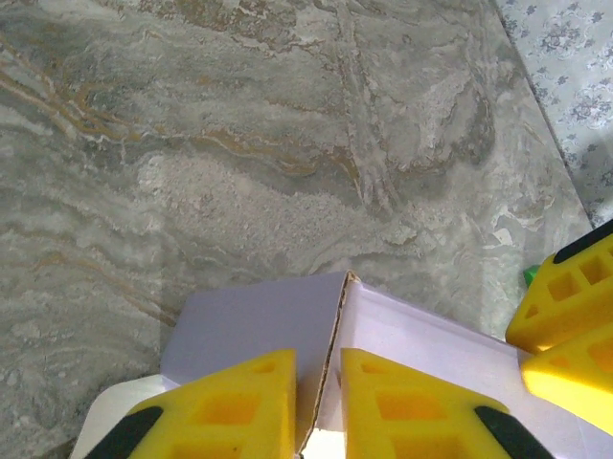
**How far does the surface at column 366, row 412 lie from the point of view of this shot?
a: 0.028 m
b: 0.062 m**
b

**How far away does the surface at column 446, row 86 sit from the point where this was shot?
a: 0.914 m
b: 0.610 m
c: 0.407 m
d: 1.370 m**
c

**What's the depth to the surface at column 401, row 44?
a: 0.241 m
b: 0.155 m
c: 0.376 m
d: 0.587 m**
c

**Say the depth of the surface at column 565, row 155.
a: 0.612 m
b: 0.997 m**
a

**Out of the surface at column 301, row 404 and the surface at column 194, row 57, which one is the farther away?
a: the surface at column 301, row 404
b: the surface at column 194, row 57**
b

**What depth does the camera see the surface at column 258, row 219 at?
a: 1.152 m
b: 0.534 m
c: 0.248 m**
c

